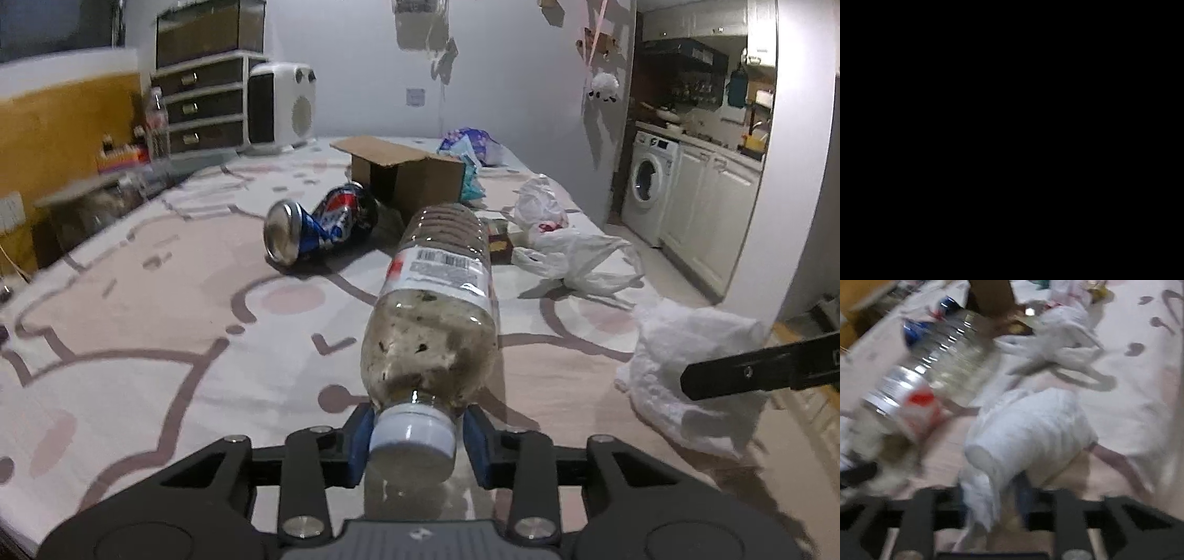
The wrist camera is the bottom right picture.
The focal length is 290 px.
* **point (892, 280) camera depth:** 1217 millimetres
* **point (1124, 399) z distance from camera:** 215 millimetres
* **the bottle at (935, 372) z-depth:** 281 millimetres
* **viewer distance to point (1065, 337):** 248 millimetres
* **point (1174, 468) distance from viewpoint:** 891 millimetres
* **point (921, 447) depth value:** 270 millimetres
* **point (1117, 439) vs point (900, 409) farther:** point (900, 409)
